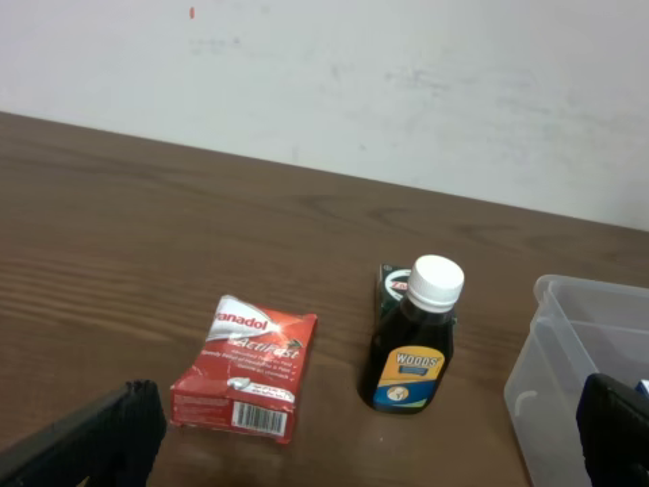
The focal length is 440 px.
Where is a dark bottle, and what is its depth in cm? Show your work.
Position in the image: (413, 338)
Edge pixels: (382, 320), (451, 353)
Size in the image = sqrt((451 - 382)^2 + (353 - 320)^2) = 76 px
Physical size ≈ 4.7 cm
Distance from the camera = focal length * physical size / size in the image = 440 * 4.7 / 76 = 27.2 cm
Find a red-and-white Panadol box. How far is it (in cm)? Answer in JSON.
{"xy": [235, 391], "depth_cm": 24.6}
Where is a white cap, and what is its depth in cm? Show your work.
Position in the image: (436, 279)
Edge pixels: (426, 309), (444, 257)
Size in the image = sqrt((444 - 426)^2 + (309 - 257)^2) = 55 px
Physical size ≈ 3.2 cm
Distance from the camera = focal length * physical size / size in the image = 440 * 3.2 / 55 = 25.6 cm
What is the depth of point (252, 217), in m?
0.472
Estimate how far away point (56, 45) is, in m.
0.521
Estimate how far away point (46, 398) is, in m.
0.256
